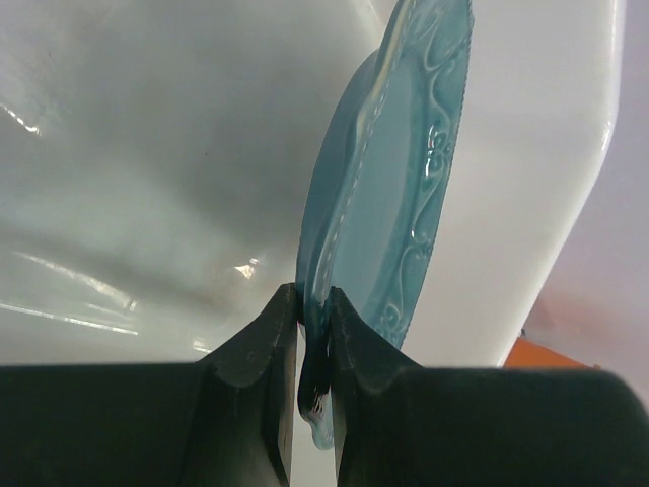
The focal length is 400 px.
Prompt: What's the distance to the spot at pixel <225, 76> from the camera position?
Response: 19.5 centimetres

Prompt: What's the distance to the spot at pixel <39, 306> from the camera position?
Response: 17.2 centimetres

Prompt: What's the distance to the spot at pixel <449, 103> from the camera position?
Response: 20.9 centimetres

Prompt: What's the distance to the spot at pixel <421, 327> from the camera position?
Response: 29.1 centimetres

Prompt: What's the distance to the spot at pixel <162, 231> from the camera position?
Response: 20.0 centimetres

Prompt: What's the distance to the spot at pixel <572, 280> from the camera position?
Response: 56.1 centimetres

